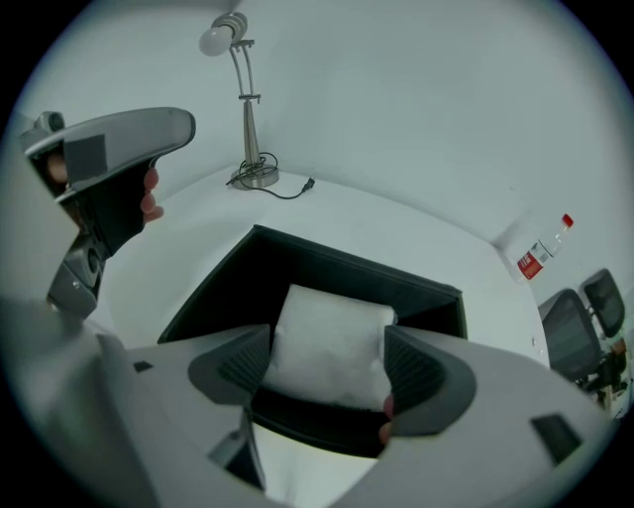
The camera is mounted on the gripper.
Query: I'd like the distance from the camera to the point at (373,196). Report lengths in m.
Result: 0.41 metres
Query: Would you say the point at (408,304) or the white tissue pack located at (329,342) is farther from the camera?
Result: The point at (408,304)
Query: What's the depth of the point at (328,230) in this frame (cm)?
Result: 29 centimetres
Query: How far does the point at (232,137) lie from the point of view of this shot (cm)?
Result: 50 centimetres
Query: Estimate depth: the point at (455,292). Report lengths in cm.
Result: 10 centimetres
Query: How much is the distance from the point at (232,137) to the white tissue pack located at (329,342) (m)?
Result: 0.79 metres
